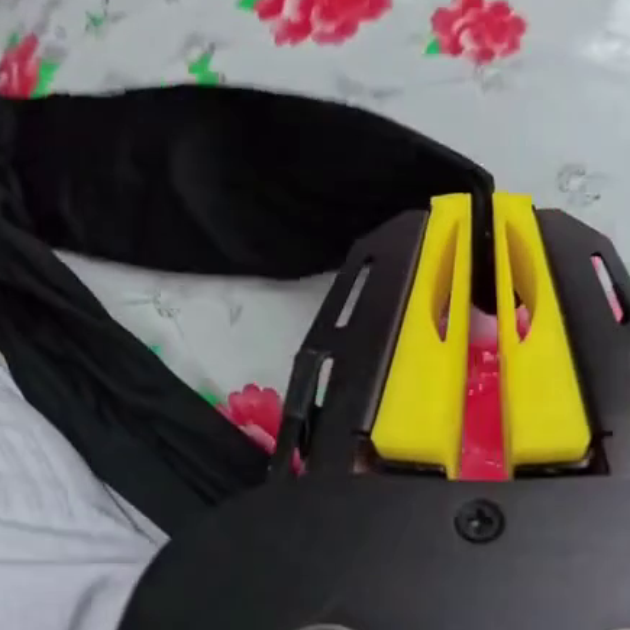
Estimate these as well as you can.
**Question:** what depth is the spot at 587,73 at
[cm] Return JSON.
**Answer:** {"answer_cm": 22.9}

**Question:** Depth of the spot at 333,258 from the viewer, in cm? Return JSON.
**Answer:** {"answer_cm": 29.7}

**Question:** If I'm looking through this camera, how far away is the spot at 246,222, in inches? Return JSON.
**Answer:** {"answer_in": 12.9}

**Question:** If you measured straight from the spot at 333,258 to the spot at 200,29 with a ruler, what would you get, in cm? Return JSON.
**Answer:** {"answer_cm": 29.5}

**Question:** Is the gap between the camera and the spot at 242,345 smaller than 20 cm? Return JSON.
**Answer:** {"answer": false}

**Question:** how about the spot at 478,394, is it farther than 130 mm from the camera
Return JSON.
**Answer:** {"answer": true}

